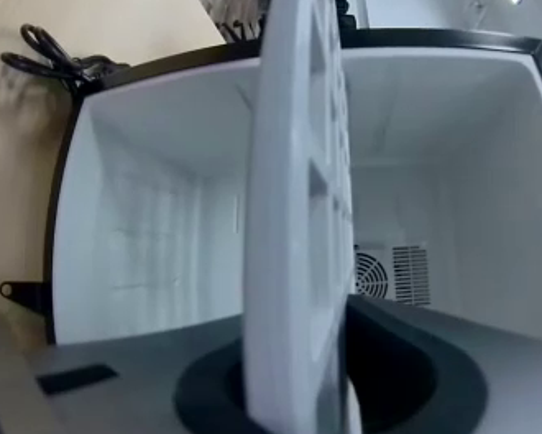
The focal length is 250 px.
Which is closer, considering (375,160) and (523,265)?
(523,265)

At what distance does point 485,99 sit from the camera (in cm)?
14.2

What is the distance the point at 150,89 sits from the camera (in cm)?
19.7

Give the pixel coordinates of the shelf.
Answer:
(299, 127)

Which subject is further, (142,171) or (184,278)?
(184,278)

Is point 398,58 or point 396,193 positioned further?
point 396,193

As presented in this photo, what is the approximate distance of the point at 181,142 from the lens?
0.917 feet

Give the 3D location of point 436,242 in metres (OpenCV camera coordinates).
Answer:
(0.214, 0.042, 0.283)

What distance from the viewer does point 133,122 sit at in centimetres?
24.1

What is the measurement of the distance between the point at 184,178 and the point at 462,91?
363 millimetres

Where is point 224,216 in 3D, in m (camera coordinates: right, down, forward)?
(-0.069, -0.001, 0.379)

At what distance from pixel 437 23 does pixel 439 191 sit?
4.08 metres

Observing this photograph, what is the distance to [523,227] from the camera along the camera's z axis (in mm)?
132

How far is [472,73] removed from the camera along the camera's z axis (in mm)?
124

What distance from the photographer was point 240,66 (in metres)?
0.17

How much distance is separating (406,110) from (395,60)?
66mm

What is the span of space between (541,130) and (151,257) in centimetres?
41.5

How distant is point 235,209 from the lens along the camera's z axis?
14.77 inches
